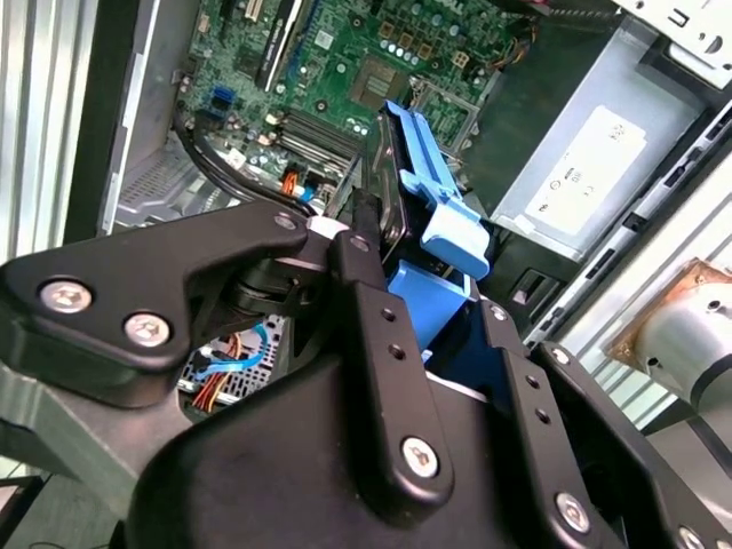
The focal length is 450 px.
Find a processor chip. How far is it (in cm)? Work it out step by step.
Pixel: (380, 82)
Edge pixels: (358, 75), (399, 96)
Size in the image = sqrt((399 - 358)^2 + (96 - 75)^2) = 46 px
Physical size: about 4.0 cm
Depth = focal length * physical size / size in the image = 450 * 4.0 / 46 = 39.1 cm
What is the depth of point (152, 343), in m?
0.064
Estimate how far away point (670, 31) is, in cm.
23.8
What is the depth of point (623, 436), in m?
0.096
